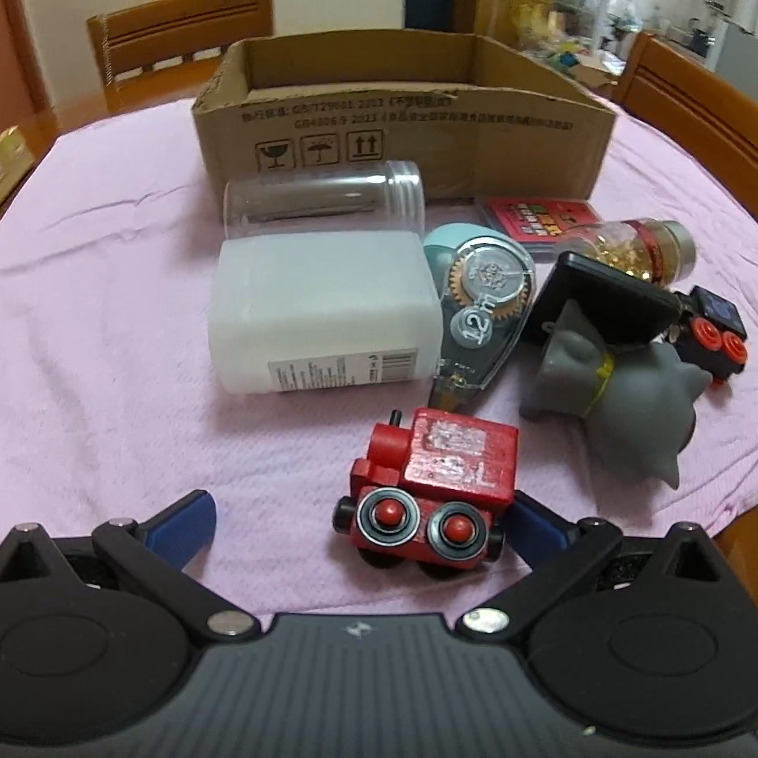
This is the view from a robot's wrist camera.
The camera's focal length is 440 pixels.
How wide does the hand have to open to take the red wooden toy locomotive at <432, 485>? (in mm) 48 mm.
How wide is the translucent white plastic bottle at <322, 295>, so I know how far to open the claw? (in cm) 8 cm.
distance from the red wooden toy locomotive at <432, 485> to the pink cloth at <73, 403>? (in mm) 161 mm.
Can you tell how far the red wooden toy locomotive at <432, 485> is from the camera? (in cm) 12 cm.
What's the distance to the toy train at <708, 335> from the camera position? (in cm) 16 cm.
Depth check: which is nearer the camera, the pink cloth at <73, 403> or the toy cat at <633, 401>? The toy cat.
